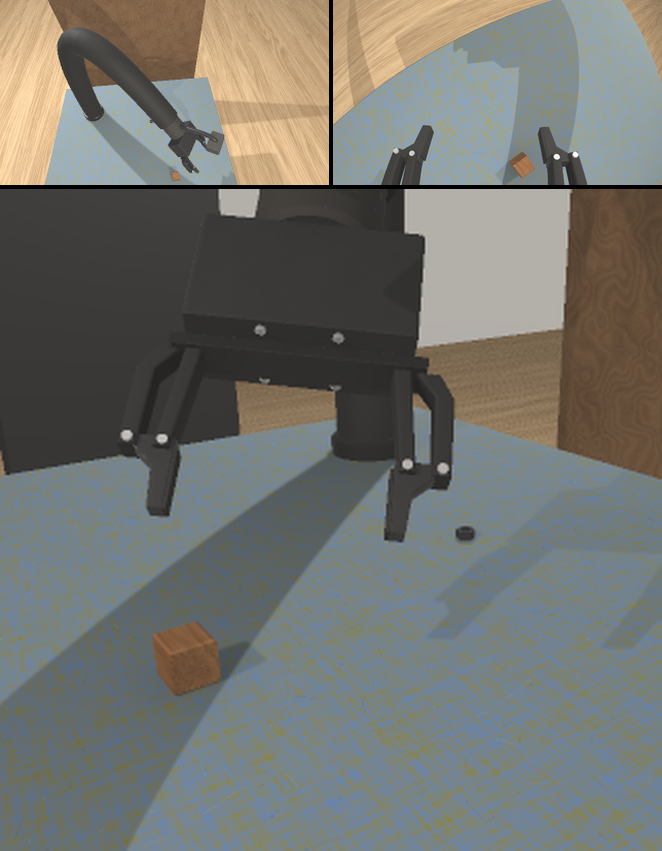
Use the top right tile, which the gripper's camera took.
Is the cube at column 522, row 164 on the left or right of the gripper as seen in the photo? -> Right, judging by the image.
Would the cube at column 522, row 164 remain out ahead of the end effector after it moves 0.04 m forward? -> no
